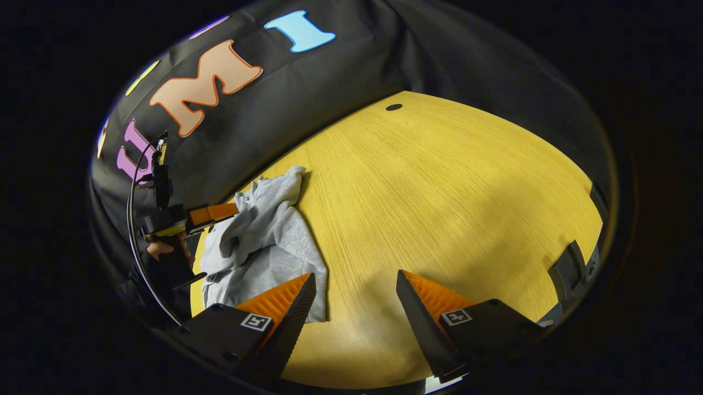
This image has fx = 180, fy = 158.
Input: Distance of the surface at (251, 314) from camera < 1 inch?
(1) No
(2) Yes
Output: 1
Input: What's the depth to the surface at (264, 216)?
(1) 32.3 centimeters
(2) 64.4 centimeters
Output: 1
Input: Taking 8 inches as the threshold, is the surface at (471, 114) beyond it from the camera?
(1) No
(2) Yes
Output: 2
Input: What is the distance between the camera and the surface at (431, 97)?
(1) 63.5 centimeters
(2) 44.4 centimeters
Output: 2
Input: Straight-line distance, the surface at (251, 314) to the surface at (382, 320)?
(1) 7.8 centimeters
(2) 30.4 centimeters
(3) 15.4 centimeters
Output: 3
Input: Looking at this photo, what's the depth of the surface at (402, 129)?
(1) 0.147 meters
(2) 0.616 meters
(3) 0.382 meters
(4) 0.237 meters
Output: 3
